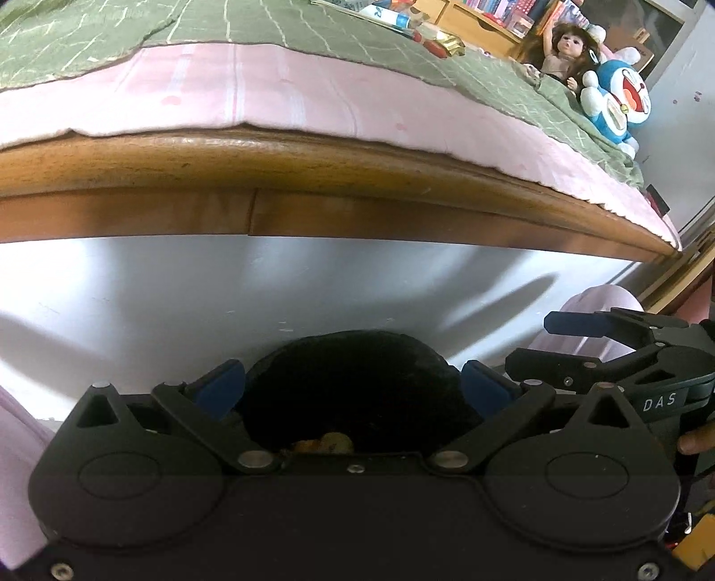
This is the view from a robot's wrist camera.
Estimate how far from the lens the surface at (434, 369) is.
36.9 cm
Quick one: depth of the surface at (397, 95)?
15.0 cm
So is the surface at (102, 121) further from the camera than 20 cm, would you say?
nope
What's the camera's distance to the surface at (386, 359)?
38.0 cm
